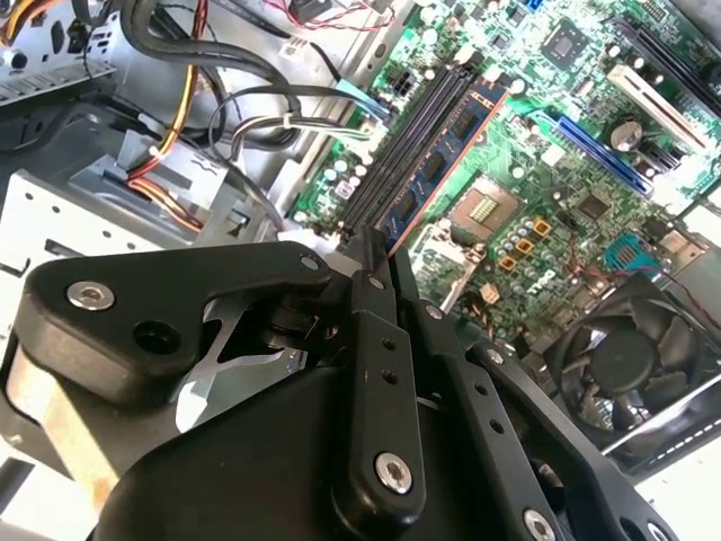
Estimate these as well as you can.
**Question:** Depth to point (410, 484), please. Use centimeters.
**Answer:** 6.1

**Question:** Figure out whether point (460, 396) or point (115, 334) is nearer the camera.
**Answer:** point (115, 334)

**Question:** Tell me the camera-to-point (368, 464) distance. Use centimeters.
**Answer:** 6.1

